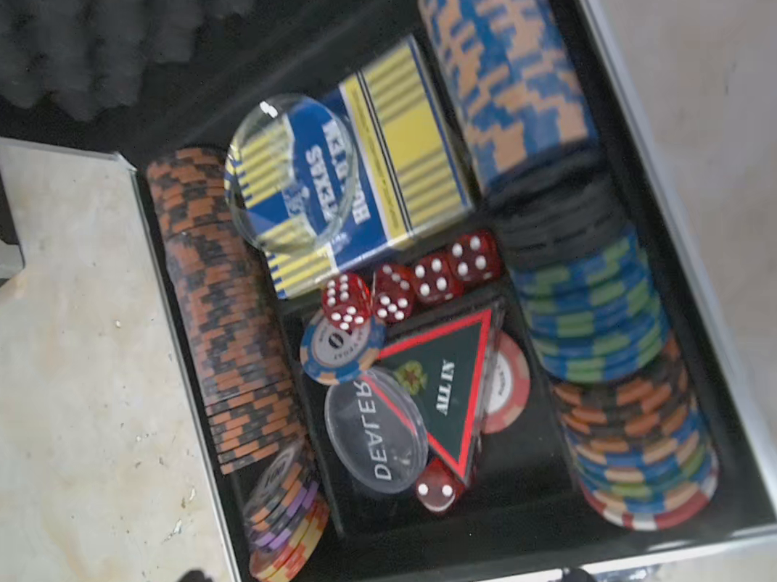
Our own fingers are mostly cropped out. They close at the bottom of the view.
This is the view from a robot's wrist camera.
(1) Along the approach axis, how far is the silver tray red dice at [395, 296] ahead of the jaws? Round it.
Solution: around 11 centimetres
